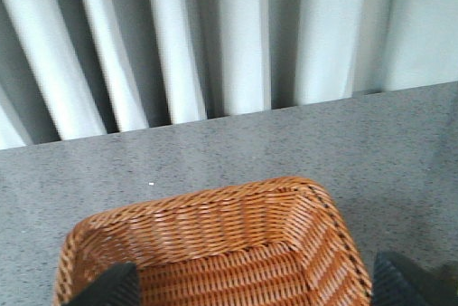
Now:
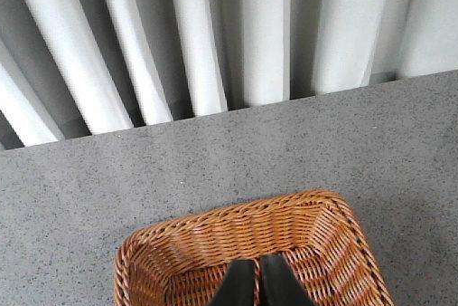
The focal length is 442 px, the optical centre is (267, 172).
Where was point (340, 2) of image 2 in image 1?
[316, 1]
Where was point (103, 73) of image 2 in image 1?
[74, 70]
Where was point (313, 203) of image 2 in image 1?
[288, 189]
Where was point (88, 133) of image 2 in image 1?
[58, 139]
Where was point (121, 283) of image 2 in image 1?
[65, 268]
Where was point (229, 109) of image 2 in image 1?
[208, 117]
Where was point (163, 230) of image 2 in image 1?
[119, 215]
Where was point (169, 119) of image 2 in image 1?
[144, 127]
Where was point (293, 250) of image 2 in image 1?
[266, 245]
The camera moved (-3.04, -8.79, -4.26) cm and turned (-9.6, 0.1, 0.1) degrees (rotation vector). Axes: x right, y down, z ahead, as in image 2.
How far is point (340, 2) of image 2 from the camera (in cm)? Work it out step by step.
In image 1: (316, 1)
Lens distortion: small
Corrected for the turn = (316, 1) rotated by (9.6, -0.1, -0.1) degrees = (319, -91)
Shift in y = -91 - 2 = -93 px
Pixels from centre = -91 - 172 = -263 px
Depth = (focal length * move down - pixels from centre * move ahead) / shift = (442 * (-8.79) - (-263) * (-4.26)) / (-93) = (-3885.18 - 1120.38) / (-93) = -5005.56 / (-93) = 53.8 cm
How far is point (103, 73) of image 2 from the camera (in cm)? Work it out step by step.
In image 1: (74, 70)
Lens distortion: small
Corrected for the turn = (74, 70) rotated by (9.6, -0.1, -0.1) degrees = (62, -12)
Shift in y = -12 - 73 = -85 px
Pixels from centre = -12 - 172 = -184 px
Depth = (focal length * move down - pixels from centre * move ahead) / shift = (442 * (-8.79) - (-184) * (-4.26)) / (-85) = (-3885.18 - 783.84) / (-85) = -4669.02 / (-85) = 54.9 cm
